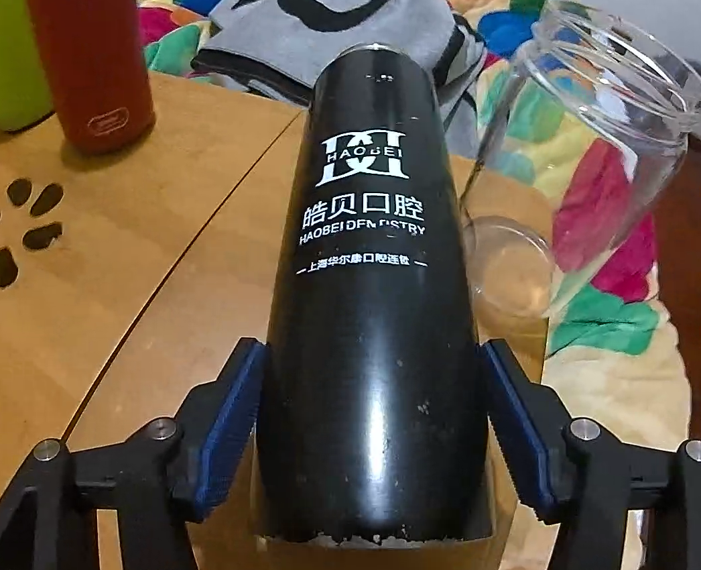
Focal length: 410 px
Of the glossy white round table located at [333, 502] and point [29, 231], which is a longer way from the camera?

I don't see a glossy white round table.

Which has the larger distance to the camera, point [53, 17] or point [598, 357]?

Point [598, 357]

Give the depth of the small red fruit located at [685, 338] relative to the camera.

I can't tell, because I don't see any small red fruit.

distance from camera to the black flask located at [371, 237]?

10.6cm

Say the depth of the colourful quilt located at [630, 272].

32.8cm

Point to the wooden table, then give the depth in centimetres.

[43, 337], 13.7cm

